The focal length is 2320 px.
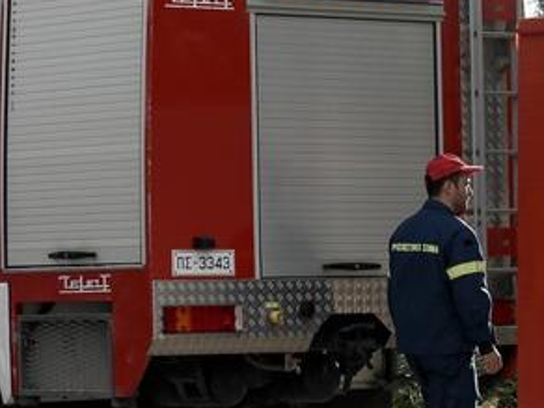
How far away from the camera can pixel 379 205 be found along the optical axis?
1212cm

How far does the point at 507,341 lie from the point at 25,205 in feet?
8.77

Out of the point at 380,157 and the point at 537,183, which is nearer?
the point at 537,183

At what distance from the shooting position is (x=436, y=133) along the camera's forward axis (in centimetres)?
1229

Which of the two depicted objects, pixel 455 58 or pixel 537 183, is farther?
pixel 455 58

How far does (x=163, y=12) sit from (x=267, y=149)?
887 millimetres

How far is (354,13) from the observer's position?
39.5 ft

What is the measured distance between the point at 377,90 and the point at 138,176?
1.45 m

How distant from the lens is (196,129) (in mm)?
11502

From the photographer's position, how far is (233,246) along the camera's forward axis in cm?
1152

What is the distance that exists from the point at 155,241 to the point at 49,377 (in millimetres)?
1029

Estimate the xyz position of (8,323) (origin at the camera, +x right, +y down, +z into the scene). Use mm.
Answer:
(-1341, 608, 12008)

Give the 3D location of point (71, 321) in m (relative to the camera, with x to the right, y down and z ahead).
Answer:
(-1.00, 0.59, 11.76)

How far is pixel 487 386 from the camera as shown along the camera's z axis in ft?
49.7

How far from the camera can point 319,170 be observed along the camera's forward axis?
11.9m

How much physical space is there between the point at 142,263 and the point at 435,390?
5.18 ft

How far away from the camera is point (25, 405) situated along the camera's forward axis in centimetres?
1195

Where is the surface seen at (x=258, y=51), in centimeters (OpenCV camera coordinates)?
(-7, -77, 1171)

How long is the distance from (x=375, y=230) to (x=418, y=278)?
3.91 feet

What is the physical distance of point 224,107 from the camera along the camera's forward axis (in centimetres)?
1158
